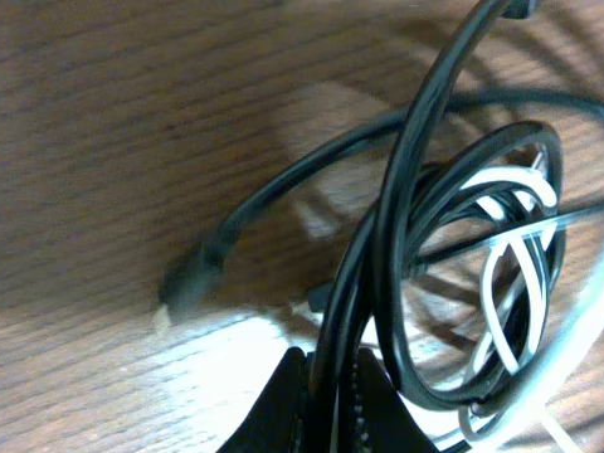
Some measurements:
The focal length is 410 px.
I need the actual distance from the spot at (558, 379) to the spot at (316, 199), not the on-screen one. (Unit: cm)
My estimate is 10.8 centimetres.

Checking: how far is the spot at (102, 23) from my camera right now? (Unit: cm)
The spot at (102, 23) sits about 9.0 centimetres away.

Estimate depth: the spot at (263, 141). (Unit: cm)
Somewhere near 10.1 centimetres.

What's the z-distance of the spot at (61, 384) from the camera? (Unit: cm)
It's about 10.9 centimetres away.

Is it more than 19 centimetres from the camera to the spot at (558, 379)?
no

